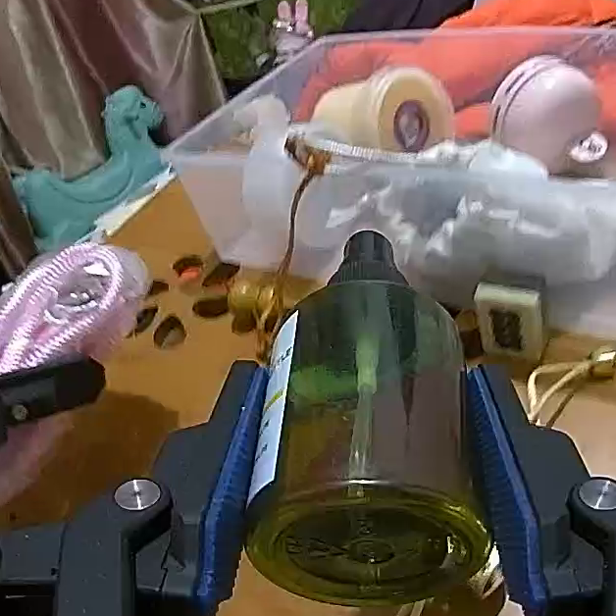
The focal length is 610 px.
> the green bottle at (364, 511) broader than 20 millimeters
yep
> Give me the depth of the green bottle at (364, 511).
83 millimeters
